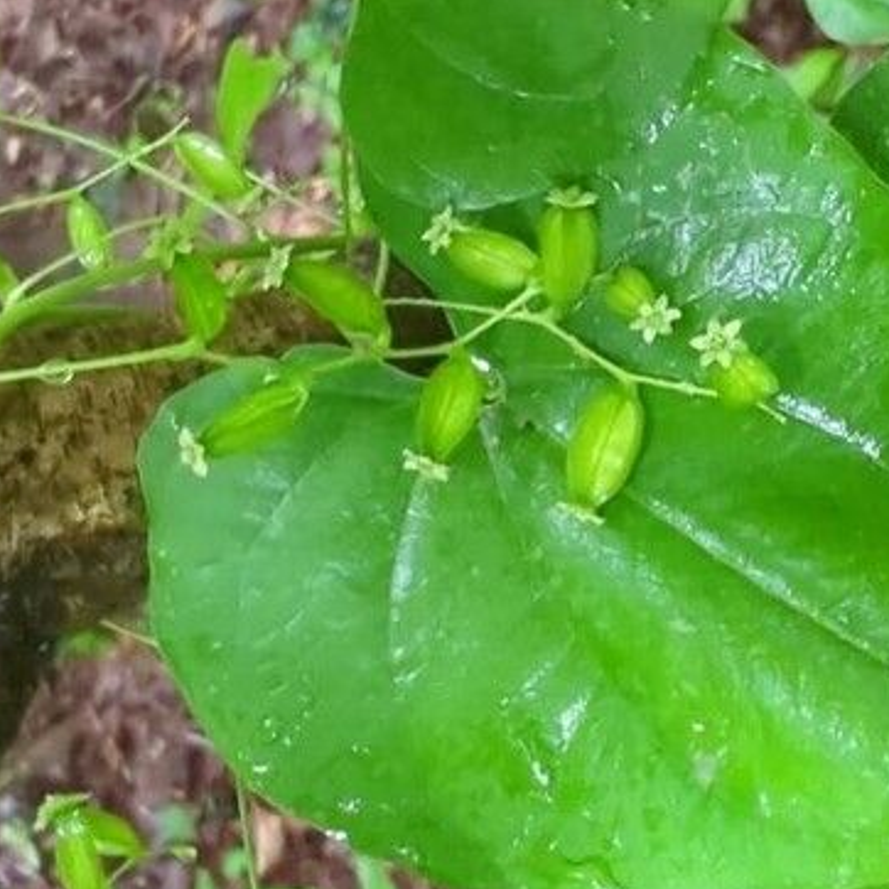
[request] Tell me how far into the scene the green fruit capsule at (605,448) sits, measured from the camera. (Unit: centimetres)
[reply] I'd say 27.7 cm.
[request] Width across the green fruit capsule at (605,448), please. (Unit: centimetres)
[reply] Around 0.6 cm across.
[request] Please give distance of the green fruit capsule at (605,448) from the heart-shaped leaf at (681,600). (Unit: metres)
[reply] About 0.016 m apart.
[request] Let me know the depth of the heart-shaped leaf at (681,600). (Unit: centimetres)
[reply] About 27.6 cm from the camera.
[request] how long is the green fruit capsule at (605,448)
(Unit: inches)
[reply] Looks like 0.5 in.
